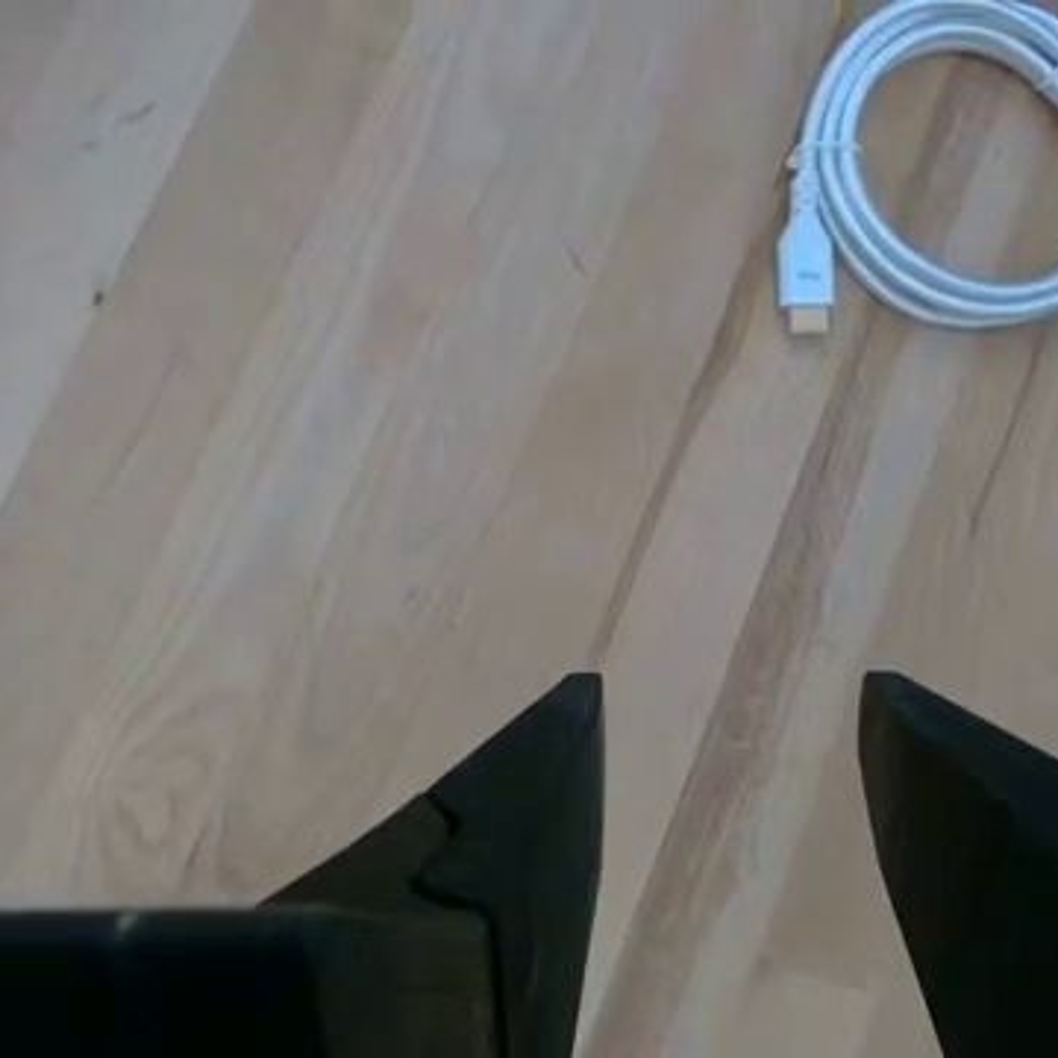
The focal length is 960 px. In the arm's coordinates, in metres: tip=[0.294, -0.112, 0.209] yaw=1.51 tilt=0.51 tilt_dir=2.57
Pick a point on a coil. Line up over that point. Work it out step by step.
Coil: pixel (983, 163)
Going straight down, the gripper lands at: (502, 657)
Offset right in the picture ≈ 0.183 m
Offset up in the picture ≈ 0.188 m
Picture right, in the arm's axes = (cos(yaw), sin(yaw)) = (cos(1.51), sin(1.51)) = (0.061, 0.998)
Picture up, in the arm's axes = (-sin(yaw), cos(yaw)) = (-0.998, 0.061)
Move = offset right · picture right + offset up · picture up = 0.183 · (0.061, 0.998) + 0.188 · (-0.998, 0.061) = (-0.176, 0.194) m
Target = tip + move = (0.294, -0.112) + (-0.176, 0.194) = (0.118, 0.082) m
Length of the move = √((-0.176)² + 0.194²) = 0.262 m
Lined up before moving (within 0.02 m)? 0.262 ≥ 0.02, so no
